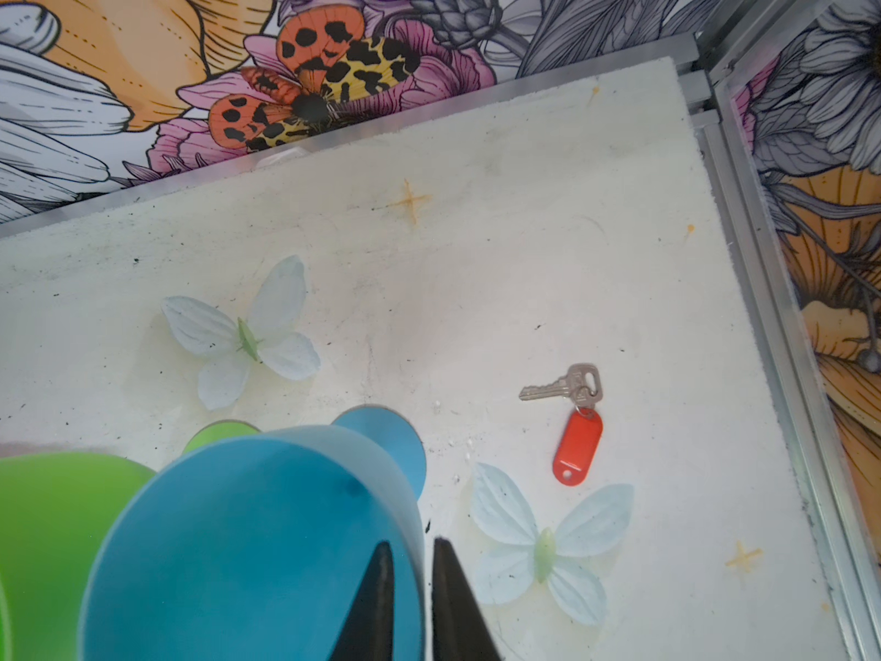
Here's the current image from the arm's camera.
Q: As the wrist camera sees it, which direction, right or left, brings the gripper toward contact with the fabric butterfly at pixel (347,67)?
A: left
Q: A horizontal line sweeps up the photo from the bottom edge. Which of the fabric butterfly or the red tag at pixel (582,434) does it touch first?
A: the red tag
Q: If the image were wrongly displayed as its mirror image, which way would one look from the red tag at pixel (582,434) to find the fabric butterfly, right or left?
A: right
